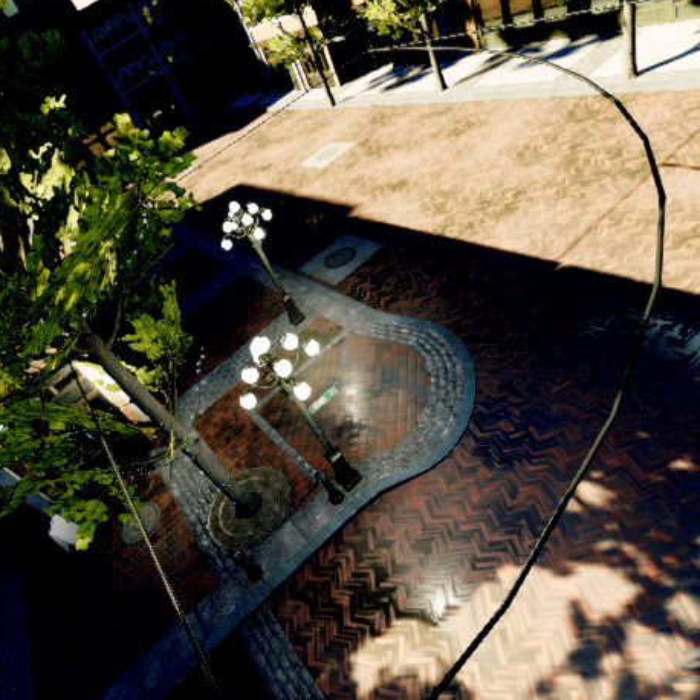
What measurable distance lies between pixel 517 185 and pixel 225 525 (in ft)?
39.9

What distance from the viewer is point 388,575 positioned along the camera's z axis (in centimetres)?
770

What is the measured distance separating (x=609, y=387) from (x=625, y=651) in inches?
168

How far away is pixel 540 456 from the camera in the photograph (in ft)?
27.5

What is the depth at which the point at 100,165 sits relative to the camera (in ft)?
18.1

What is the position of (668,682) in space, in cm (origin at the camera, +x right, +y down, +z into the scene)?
(361, 381, 577)

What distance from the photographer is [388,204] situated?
1696 centimetres

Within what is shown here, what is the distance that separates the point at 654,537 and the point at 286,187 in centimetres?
1912

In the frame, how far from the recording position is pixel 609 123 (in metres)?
15.4

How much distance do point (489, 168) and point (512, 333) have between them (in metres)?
7.72

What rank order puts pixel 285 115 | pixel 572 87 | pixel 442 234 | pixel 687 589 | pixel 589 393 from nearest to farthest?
pixel 687 589 → pixel 589 393 → pixel 442 234 → pixel 572 87 → pixel 285 115

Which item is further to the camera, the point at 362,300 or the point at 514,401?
the point at 362,300

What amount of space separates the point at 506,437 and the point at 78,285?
282 inches

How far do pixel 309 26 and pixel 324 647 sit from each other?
29.5 metres

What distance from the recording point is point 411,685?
6.50 meters

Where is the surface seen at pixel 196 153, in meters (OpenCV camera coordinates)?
(-10.54, -13.27, 32.98)

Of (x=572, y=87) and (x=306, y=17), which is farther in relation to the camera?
(x=306, y=17)

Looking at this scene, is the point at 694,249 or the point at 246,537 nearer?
the point at 246,537

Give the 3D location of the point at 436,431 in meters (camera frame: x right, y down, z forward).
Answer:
(1.59, 1.57, 9.38)

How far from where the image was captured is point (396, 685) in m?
6.56

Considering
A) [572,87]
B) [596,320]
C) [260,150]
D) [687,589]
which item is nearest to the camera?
[687,589]

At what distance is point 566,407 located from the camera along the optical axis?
8.89 meters

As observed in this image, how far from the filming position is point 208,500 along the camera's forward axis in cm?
995
